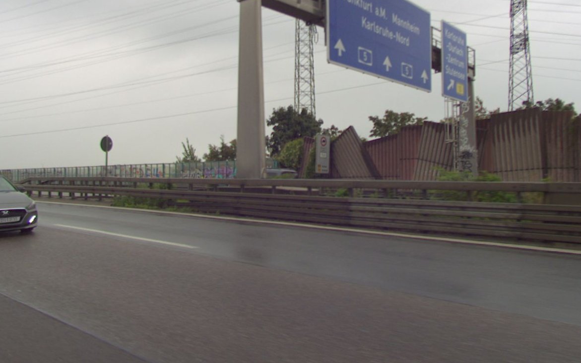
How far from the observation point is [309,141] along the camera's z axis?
4152 centimetres

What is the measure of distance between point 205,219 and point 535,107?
97.8 ft

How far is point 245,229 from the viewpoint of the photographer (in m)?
11.9

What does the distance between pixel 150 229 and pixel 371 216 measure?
536 centimetres

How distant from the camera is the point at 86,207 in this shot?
20.1 metres

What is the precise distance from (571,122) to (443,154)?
25.1ft

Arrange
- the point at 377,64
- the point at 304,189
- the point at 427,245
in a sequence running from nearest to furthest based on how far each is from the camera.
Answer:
the point at 427,245 < the point at 304,189 < the point at 377,64

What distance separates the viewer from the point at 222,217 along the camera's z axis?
1532 cm

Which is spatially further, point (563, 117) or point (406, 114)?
point (406, 114)

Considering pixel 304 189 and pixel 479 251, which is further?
pixel 304 189

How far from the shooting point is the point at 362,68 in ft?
68.3

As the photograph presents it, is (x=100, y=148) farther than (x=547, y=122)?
No

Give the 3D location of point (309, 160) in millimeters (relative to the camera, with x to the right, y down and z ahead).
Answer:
(1589, -1708, 41424)

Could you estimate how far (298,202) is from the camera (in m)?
13.4

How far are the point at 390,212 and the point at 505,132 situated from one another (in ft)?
73.9

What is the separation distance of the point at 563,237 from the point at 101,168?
59.3m

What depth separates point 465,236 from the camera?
10.6m

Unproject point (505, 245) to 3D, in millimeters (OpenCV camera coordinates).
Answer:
(3961, 1142, 9358)

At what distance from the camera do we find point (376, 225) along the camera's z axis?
11801 millimetres

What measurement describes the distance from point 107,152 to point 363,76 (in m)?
12.7

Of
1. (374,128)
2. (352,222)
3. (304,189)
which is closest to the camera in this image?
(352,222)

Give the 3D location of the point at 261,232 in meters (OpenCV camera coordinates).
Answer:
(-0.68, 1.13, 11.39)

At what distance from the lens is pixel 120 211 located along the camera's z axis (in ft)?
58.5
